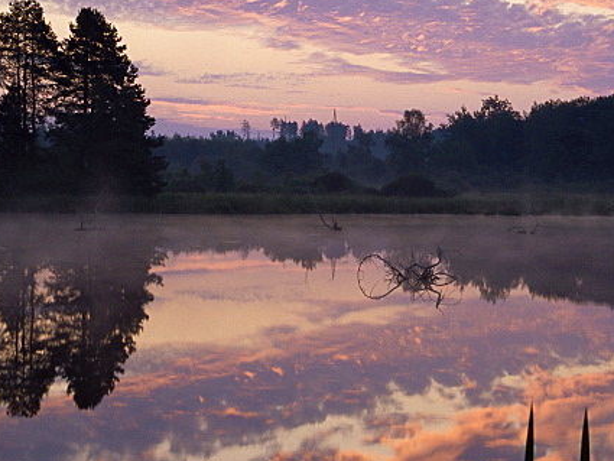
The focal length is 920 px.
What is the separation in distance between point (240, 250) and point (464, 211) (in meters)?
27.1

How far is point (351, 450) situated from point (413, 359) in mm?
3678

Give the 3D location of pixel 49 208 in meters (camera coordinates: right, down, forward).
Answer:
(-13.29, -1.14, 48.52)

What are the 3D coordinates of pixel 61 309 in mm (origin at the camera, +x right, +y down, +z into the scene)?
(-3857, 1247, 14780)

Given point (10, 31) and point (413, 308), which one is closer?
point (413, 308)

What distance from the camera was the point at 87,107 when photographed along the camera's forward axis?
51.1 m

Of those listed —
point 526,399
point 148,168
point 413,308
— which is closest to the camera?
point 526,399

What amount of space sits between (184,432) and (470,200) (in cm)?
5310

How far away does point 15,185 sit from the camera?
163 feet

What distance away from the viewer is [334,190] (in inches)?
2529

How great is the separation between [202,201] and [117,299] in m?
35.1

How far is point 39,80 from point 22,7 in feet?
13.1

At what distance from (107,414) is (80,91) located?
147ft

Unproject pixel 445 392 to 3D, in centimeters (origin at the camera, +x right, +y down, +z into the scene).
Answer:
(142, 165, 945)

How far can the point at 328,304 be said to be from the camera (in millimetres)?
15814

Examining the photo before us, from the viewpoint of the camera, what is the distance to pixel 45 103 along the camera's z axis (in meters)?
51.4

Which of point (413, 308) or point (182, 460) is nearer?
point (182, 460)

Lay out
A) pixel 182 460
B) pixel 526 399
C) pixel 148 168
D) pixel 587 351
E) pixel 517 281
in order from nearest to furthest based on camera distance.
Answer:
pixel 182 460
pixel 526 399
pixel 587 351
pixel 517 281
pixel 148 168

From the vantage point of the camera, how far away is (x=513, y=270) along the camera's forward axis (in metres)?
21.1

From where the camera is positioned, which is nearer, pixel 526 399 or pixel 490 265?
pixel 526 399

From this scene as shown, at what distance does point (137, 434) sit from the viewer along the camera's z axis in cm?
788

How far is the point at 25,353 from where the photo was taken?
11467 mm

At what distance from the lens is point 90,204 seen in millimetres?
48557
